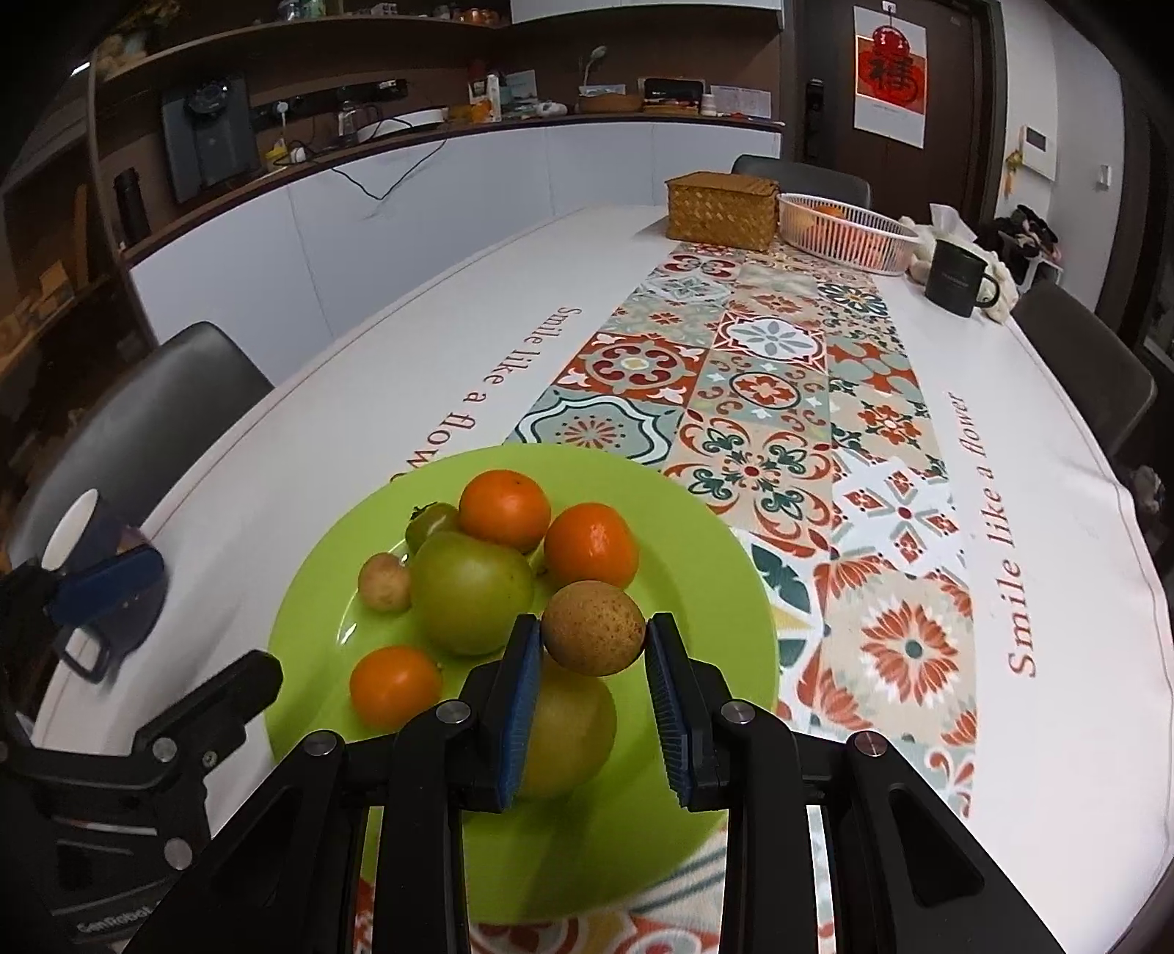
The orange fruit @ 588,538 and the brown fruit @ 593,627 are 6.2 cm apart.
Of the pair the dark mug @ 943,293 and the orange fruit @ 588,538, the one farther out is the dark mug.
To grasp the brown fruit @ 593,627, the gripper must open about 2.7 cm.
